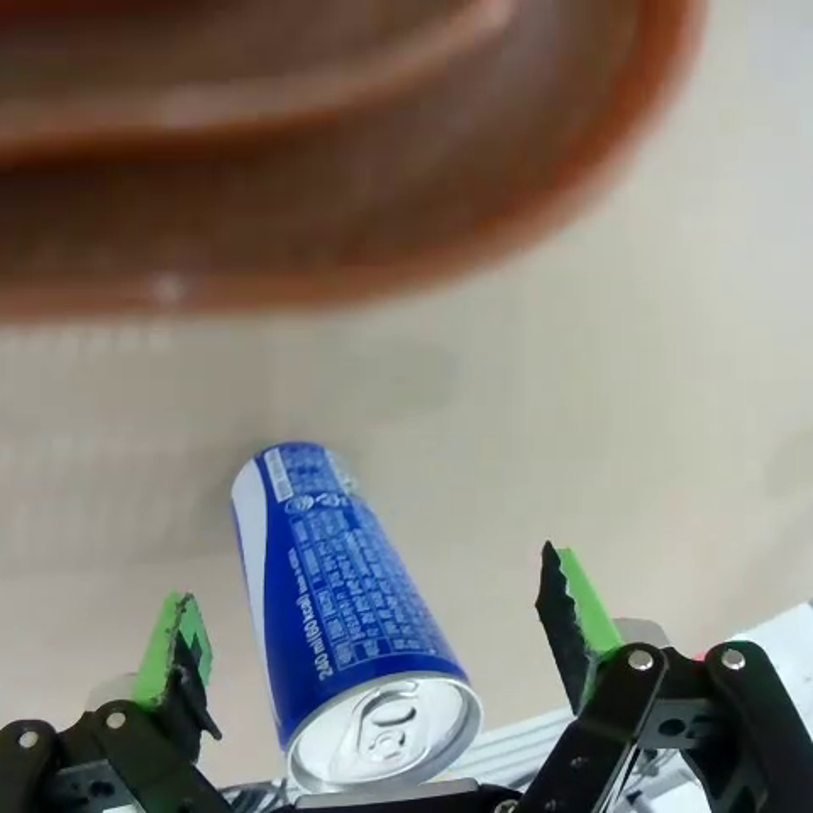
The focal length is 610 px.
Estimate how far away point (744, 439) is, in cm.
32.3
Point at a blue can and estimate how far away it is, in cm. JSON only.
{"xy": [348, 619], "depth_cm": 14.8}
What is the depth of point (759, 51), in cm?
23.2
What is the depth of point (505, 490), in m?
0.286
